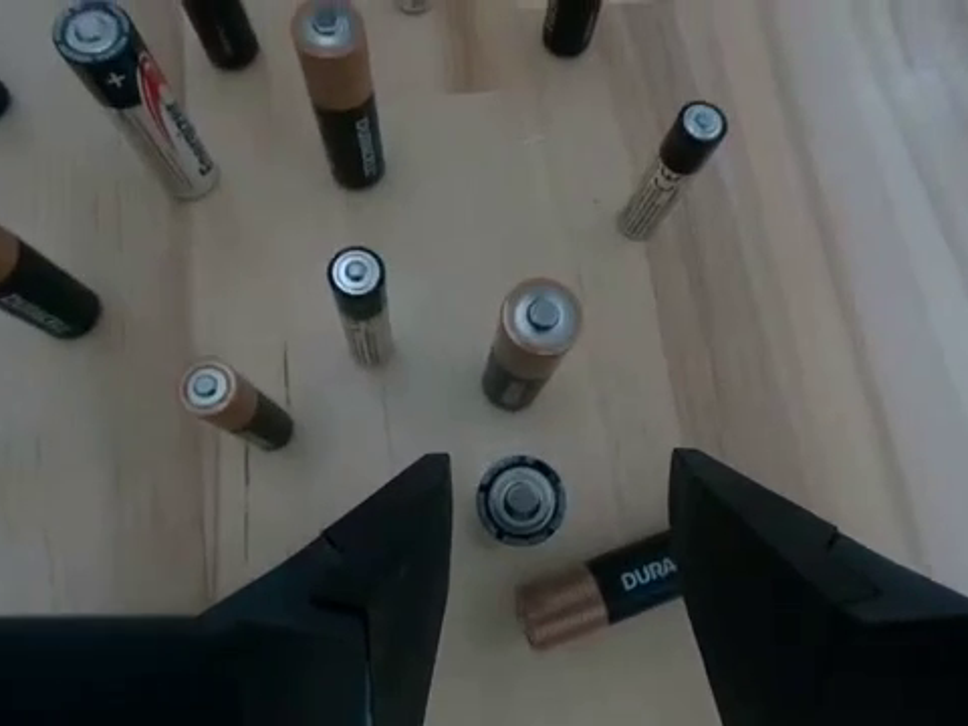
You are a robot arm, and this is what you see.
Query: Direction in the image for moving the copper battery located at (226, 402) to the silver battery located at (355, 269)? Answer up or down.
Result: up
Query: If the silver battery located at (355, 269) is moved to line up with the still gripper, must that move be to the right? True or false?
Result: True.
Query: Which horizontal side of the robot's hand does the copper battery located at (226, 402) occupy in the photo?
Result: left
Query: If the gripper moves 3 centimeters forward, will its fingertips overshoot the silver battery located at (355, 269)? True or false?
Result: True.
